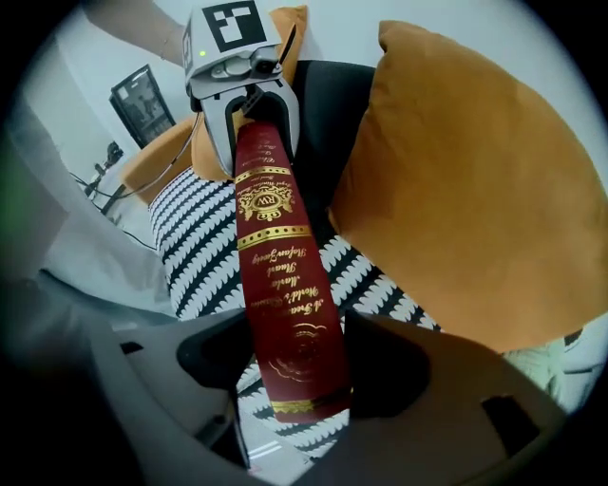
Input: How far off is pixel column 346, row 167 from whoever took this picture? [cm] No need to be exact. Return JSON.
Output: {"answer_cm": 23}
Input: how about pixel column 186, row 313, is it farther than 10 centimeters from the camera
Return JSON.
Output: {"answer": true}
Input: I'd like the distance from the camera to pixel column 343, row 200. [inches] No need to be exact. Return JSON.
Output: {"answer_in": 10}
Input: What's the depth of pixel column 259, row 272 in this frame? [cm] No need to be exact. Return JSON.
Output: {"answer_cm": 8}
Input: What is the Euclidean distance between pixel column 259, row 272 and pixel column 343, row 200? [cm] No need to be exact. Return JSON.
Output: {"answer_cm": 23}
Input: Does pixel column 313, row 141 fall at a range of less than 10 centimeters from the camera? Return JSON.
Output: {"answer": false}
